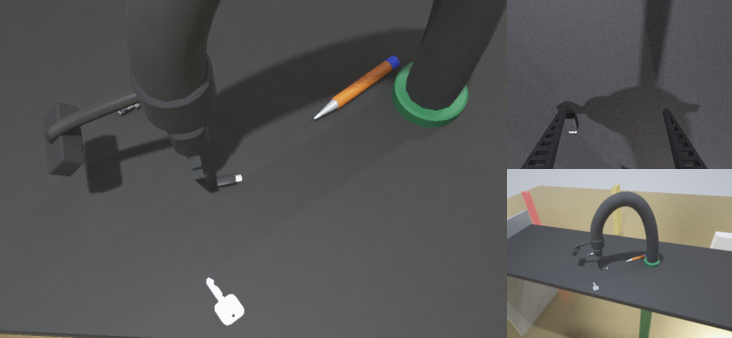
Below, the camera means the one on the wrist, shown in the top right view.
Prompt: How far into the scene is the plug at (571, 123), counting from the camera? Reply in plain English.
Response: Depth: 158 millimeters.

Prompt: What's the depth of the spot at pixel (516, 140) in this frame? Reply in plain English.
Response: Estimated at 192 millimeters.

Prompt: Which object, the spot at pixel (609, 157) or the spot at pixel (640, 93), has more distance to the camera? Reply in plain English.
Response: The spot at pixel (609, 157) is further away.

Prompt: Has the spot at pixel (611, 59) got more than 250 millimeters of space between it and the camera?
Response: no

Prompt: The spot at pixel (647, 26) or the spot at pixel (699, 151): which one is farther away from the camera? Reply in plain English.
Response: The spot at pixel (699, 151), by depth.

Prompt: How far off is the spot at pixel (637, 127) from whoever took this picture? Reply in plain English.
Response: Depth: 179 millimeters.

